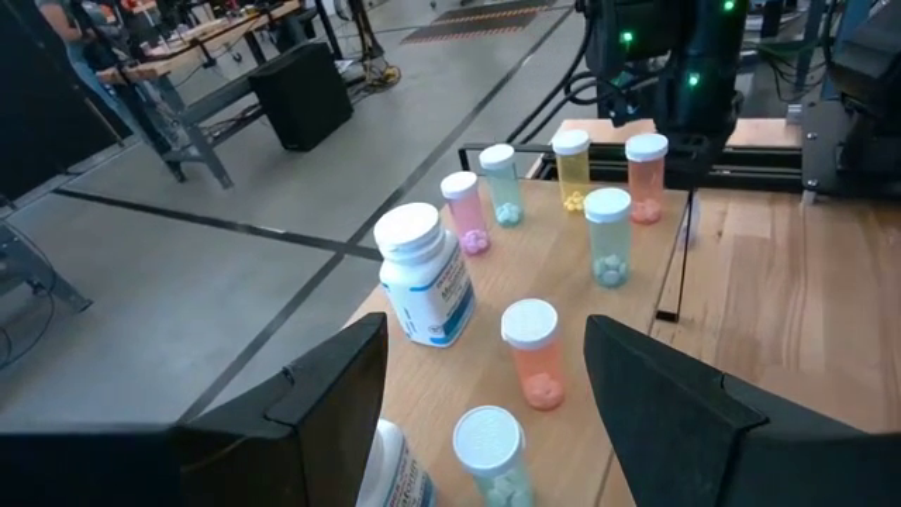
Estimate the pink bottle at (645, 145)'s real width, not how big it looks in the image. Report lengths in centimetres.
About 2.3 centimetres.
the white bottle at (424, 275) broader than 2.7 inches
No.
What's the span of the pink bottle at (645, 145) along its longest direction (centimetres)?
About 6.3 centimetres.
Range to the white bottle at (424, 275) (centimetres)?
About 25.7 centimetres.
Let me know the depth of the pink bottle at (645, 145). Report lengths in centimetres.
About 30.6 centimetres.
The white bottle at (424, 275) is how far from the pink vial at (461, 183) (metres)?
About 0.097 metres.
